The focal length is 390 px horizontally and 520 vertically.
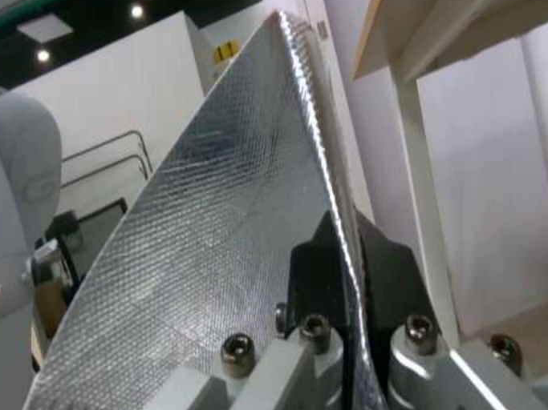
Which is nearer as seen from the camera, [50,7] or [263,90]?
[263,90]

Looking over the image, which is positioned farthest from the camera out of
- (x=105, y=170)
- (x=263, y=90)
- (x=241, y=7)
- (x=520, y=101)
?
(x=241, y=7)

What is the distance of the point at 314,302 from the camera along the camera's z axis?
0.10 metres

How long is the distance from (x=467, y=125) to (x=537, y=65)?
266 millimetres

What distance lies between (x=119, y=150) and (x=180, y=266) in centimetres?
298.4

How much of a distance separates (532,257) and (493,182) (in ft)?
0.79

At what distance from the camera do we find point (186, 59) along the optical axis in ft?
9.84

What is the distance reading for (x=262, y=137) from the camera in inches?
6.24

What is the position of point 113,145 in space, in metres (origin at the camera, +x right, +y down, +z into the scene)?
(-1.155, -0.322, 2.941)

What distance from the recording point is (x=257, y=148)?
0.524 feet

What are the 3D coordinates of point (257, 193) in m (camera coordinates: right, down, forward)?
(-0.007, -0.003, 0.164)

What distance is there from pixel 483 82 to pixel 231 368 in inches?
54.24

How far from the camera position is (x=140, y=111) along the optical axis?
298.8cm

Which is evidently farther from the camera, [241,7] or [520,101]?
[241,7]

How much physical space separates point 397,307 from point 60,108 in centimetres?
337.6

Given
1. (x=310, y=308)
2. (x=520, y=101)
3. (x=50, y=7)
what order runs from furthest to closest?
(x=50, y=7) > (x=520, y=101) > (x=310, y=308)

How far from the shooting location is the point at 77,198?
2.90 meters

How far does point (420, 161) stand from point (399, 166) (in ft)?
1.42

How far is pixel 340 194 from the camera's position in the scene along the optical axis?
11.7 centimetres

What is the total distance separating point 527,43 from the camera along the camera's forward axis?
3.996 feet

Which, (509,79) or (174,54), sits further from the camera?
(174,54)

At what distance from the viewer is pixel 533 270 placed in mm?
1238

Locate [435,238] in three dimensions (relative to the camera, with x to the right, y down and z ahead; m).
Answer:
(0.366, 0.057, 0.848)
